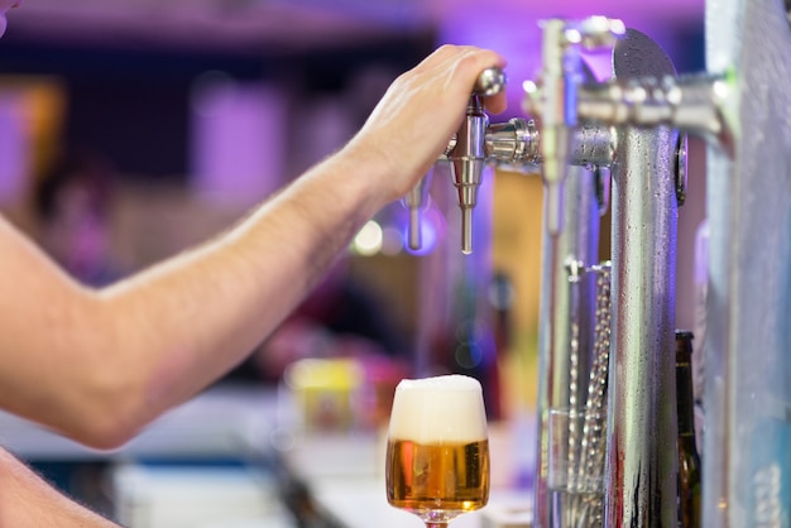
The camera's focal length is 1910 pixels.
What's the end-to-end length of the tap faucet lever located at (473, 150) in feet? 0.4 feet
distance the white beer foam located at (439, 411) and the tap faucet lever located at (473, 150)
(Unit: feet) 0.7 feet
How far from the camera would you say the tap faucet lever located at (473, 150) is in feet? 4.6 feet
